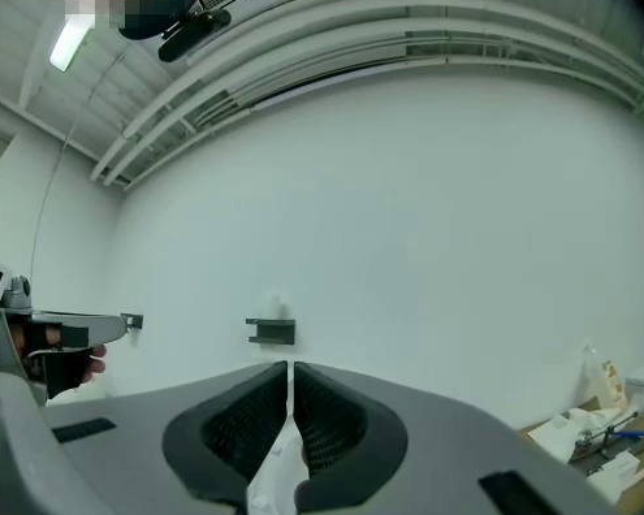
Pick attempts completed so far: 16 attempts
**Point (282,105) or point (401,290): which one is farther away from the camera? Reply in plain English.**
Point (282,105), it's more distant.

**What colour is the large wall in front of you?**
The wall is white.

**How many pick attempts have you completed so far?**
16 attempts

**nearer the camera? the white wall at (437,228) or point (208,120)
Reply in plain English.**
I'd say the white wall at (437,228).

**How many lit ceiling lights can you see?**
There is one lit ceiling light.

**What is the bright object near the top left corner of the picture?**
It is a ceiling light.

